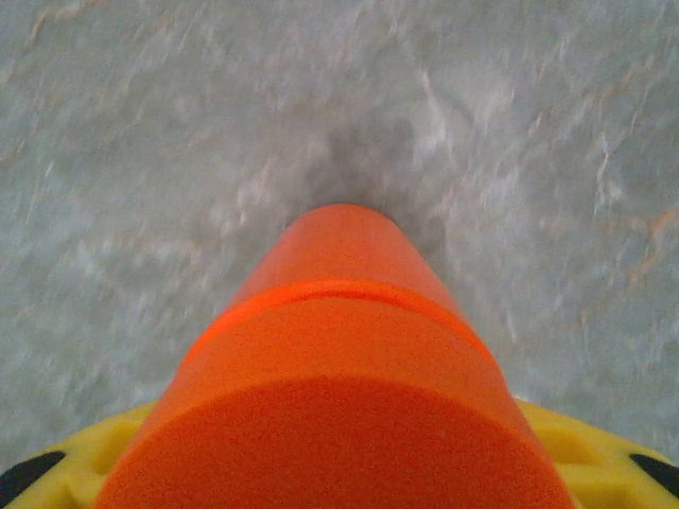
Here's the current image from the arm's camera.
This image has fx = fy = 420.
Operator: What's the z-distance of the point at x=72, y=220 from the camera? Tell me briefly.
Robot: In camera coordinates, the point at x=72, y=220 has a depth of 153 millimetres.
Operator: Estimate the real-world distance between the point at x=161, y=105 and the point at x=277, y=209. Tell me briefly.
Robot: The 3D distance between the point at x=161, y=105 and the point at x=277, y=209 comes to 53 millimetres.
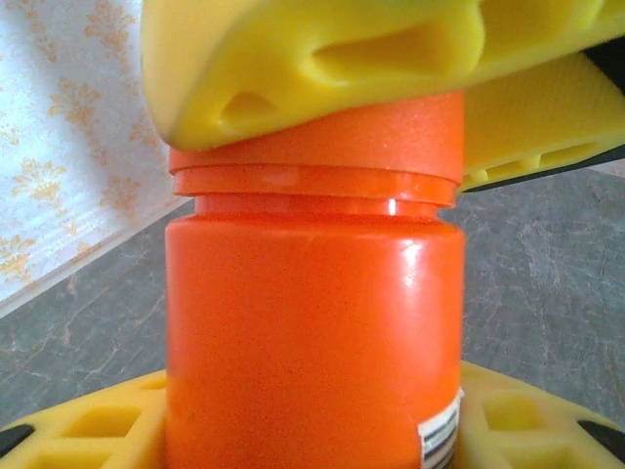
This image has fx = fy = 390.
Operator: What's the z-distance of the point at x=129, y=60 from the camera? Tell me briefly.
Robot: In camera coordinates, the point at x=129, y=60 has a depth of 456 millimetres.
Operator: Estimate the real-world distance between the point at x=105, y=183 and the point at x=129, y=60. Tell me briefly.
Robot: The 3D distance between the point at x=105, y=183 and the point at x=129, y=60 comes to 153 millimetres.
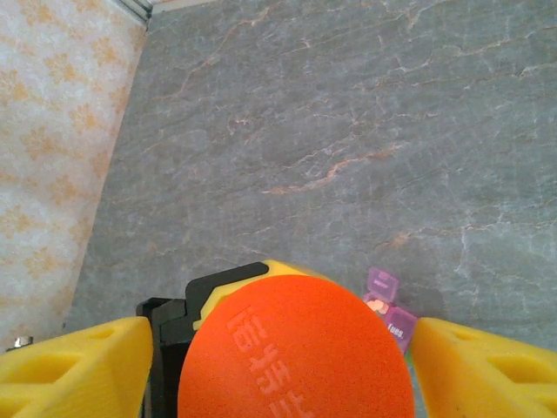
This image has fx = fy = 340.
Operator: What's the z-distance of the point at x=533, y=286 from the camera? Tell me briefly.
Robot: In camera coordinates, the point at x=533, y=286 has a depth of 298 millimetres.
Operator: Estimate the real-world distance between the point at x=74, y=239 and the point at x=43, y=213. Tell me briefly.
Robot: The 3D distance between the point at x=74, y=239 and the point at x=43, y=213 comes to 79 millimetres.
